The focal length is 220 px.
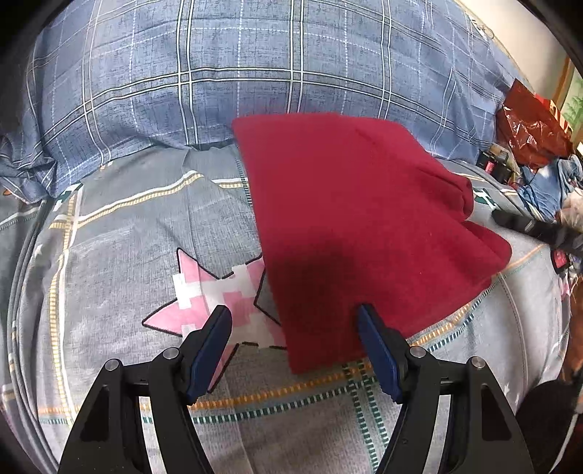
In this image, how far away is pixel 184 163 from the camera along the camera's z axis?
235 millimetres

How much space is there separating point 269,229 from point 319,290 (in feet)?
0.167

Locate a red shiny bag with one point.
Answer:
[532, 127]

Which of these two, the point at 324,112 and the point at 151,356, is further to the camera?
the point at 324,112

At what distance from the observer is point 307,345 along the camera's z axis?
0.118 meters

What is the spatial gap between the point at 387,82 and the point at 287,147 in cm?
25.2

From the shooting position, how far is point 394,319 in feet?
0.400

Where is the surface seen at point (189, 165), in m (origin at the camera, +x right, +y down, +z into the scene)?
(-0.123, -0.097, 0.234)

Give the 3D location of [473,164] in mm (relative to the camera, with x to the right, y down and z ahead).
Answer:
(479, -223, 427)

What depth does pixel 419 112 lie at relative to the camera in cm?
30.8

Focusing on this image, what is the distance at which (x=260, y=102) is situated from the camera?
0.836 feet

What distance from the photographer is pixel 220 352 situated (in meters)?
0.091

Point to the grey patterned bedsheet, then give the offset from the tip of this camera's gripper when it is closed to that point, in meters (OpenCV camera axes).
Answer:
(120, 233), offset (-0.157, -0.048, 0.031)

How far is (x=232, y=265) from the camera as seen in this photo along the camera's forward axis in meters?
0.156

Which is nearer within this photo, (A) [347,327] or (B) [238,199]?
(A) [347,327]

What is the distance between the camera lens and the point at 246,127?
20.6 cm

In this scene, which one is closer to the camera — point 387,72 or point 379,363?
point 379,363

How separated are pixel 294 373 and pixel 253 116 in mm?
249

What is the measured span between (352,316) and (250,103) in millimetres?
280

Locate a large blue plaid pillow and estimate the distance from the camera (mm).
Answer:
[233, 69], 212 mm

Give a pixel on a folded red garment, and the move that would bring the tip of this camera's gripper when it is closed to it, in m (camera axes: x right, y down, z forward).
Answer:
(357,226), offset (0.043, -0.049, 0.016)
